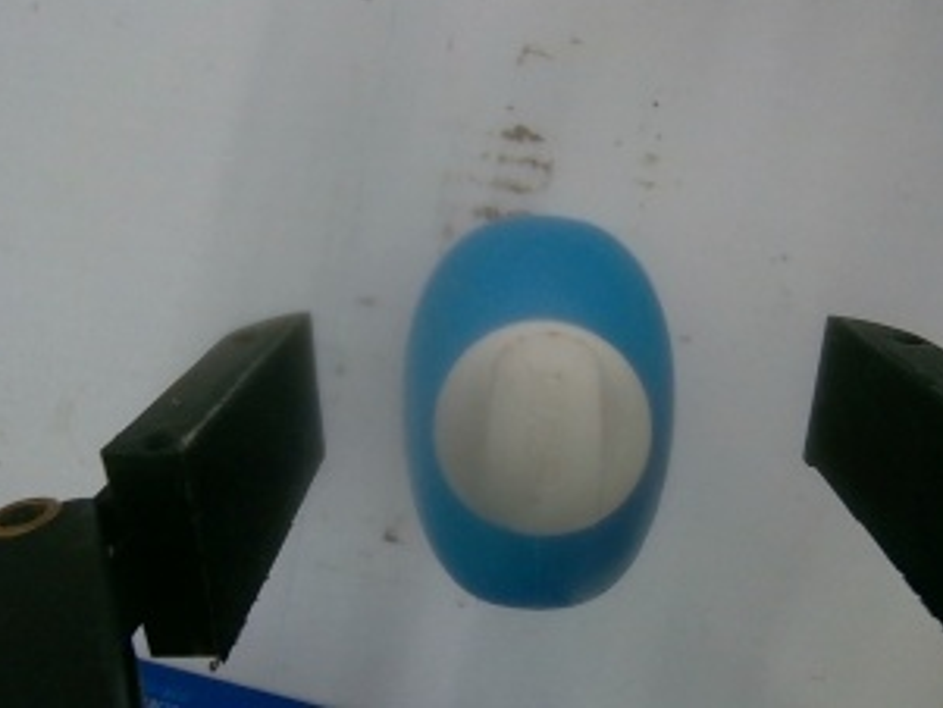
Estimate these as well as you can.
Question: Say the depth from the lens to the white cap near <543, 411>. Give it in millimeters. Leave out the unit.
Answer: 94

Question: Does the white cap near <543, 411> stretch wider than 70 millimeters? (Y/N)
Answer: N

